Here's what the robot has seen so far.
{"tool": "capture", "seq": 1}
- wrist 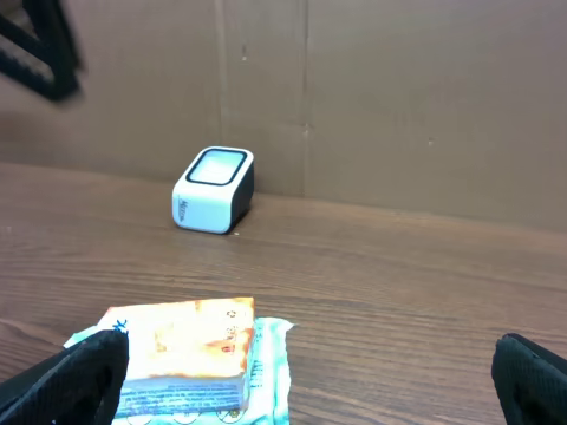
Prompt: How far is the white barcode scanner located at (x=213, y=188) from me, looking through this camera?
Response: about 20.9 inches

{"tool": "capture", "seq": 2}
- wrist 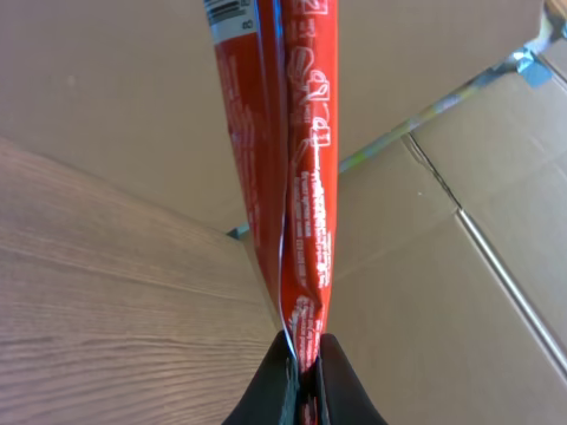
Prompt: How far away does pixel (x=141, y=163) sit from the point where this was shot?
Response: about 23.1 inches

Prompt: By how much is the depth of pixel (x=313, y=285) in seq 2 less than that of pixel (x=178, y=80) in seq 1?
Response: 22.4 inches

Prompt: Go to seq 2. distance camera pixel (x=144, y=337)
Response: about 18.0 inches

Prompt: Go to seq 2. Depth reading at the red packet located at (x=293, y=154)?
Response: about 3.0 inches

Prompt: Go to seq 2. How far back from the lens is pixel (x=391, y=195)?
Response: about 31.7 inches

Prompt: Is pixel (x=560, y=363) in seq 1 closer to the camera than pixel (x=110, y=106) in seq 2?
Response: yes

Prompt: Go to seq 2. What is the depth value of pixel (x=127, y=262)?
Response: about 19.7 inches

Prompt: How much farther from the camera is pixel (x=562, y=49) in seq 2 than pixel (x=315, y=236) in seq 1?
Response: 8.8 inches

